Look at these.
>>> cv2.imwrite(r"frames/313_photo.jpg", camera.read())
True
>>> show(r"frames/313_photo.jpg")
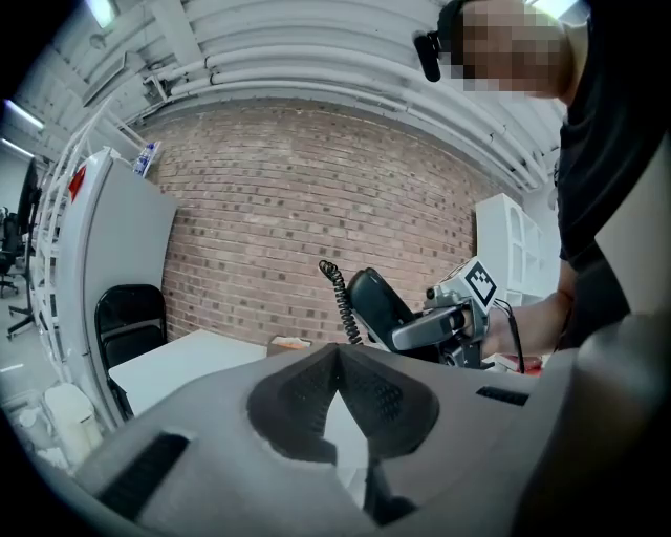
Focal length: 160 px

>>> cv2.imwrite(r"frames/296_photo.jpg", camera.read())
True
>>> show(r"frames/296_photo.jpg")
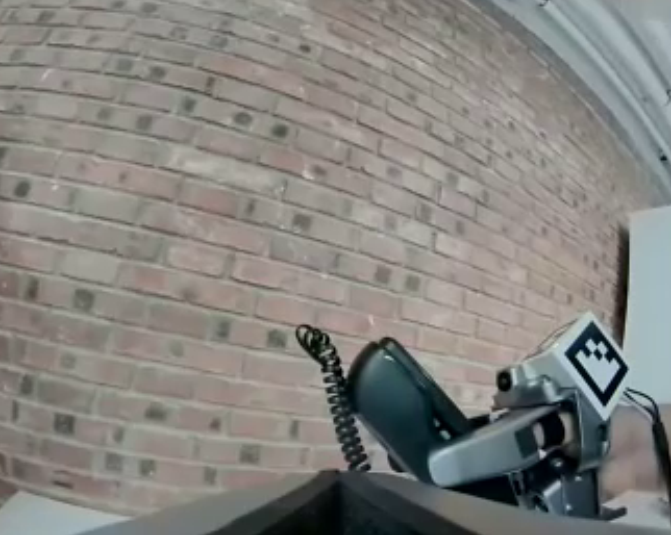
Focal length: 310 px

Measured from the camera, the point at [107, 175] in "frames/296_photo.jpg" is 51.8cm away.
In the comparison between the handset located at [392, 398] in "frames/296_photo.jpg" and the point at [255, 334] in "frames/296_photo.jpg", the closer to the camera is the handset located at [392, 398] in "frames/296_photo.jpg".
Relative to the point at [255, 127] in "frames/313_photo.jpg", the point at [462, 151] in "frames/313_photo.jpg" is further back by 22.3cm.
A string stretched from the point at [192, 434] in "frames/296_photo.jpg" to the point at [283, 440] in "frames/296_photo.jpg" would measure 18.1cm.
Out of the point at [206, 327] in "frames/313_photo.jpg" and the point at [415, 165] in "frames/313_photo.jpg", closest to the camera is the point at [206, 327] in "frames/313_photo.jpg".
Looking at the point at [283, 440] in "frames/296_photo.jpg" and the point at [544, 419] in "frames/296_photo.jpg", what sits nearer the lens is the point at [544, 419] in "frames/296_photo.jpg".
